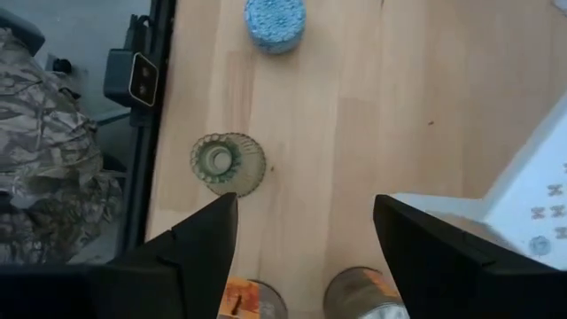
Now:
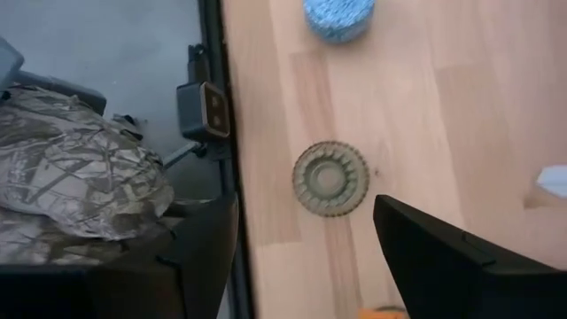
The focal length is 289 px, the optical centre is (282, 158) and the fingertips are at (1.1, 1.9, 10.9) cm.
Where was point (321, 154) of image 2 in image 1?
[216, 139]
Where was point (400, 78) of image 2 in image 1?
[310, 97]
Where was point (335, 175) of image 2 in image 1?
[225, 158]
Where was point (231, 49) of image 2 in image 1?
[176, 29]
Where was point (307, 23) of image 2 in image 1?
[246, 28]
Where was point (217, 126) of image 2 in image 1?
[141, 95]
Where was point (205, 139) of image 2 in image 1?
[127, 104]
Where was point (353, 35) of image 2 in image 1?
[280, 49]
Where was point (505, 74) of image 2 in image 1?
[387, 115]
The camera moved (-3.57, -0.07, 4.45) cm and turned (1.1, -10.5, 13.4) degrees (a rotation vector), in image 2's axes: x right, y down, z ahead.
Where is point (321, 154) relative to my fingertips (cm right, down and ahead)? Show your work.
In image 1: (216, 139)
Lens distortion: small
With the camera's turn undone = (216, 139) rotated by (-1.1, 10.5, -13.4) degrees = (268, 154)
Parallax in x = 268 - 321 = -53 px
Pixels from centre = 268 - 282 = -14 px
Depth = (focal length × move right - pixels from centre × move ahead) / parallax = (289 × (-3.57) - (-14) × 4.45) / (-53) = (-1031.73 - (-62.3)) / (-53) = -969.43 / (-53) = 18.3 cm
Right of the camera = (x - centre x) × depth / focal length = (321 - 282) × 18.3 / 289 = 2.5 cm
Down from the camera = (y - centre y) × depth / focal length = (154 - 158) × 18.3 / 289 = -0.3 cm
From the fingertips = (right, down, depth) - fingertips = (2.5, -0.3, 18.3) - (1.1, 1.9, 10.9) = (1.4, -2.2, 7.4) cm
Between the fingers? no
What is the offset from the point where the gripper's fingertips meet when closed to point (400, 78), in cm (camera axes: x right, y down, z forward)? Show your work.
In image 1: (310, 97)
Lens distortion: small
With the camera's turn undone = (310, 97) rotated by (-1.1, 10.5, -13.4) degrees = (349, 90)
Parallax in x = 349 - 400 = -51 px
Pixels from centre = 349 - 282 = 67 px
Depth = (focal length × move right - pixels from centre × move ahead) / parallax = (289 × (-3.57) - 67 × 4.45) / (-51) = (-1031.73 - 298.15) / (-51) = -1329.88 / (-51) = 26.1 cm
Right of the camera = (x - centre x) × depth / focal length = (400 - 282) × 26.1 / 289 = 10.7 cm
Down from the camera = (y - centre y) × depth / focal length = (78 - 158) × 26.1 / 289 = -7.2 cm
From the fingertips = (right, down, depth) - fingertips = (10.7, -7.2, 26.1) - (1.1, 1.9, 10.9) = (9.6, -9.1, 15.2) cm
Between the fingers? no
